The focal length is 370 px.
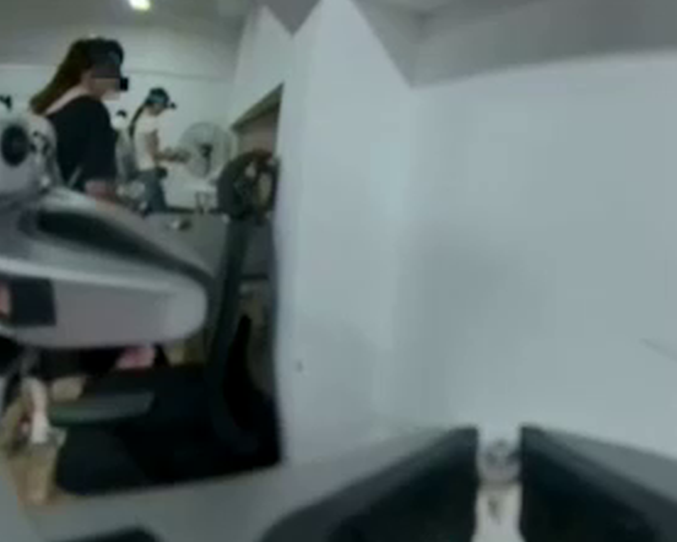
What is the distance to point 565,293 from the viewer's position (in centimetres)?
36.0

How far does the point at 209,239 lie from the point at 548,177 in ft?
5.498

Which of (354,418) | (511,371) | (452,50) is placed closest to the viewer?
(511,371)

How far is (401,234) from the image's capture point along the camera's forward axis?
29.29 inches

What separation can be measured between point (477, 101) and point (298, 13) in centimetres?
54.6

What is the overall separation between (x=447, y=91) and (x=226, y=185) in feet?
1.734

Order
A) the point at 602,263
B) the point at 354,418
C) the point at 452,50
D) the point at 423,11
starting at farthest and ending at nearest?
the point at 354,418, the point at 423,11, the point at 452,50, the point at 602,263

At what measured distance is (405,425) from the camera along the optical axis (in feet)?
2.537

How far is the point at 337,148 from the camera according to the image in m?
0.690

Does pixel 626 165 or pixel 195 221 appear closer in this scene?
pixel 626 165

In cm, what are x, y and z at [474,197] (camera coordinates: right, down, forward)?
(19.4, -11.0, 51.3)

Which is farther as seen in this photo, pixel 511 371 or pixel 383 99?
pixel 383 99

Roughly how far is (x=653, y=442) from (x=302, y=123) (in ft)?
2.383

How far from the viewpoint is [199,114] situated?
5.918m

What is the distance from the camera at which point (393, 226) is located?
2.517ft

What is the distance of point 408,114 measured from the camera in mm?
701

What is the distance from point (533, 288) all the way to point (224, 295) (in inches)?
25.40

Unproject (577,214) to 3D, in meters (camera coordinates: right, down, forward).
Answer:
(0.252, -0.062, 0.337)

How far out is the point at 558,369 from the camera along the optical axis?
0.375 meters

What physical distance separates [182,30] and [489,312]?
672.4 cm

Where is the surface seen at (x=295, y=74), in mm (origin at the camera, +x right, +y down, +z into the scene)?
(-121, -437, 824)

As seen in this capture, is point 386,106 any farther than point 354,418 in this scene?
No

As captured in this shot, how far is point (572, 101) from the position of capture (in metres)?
0.330
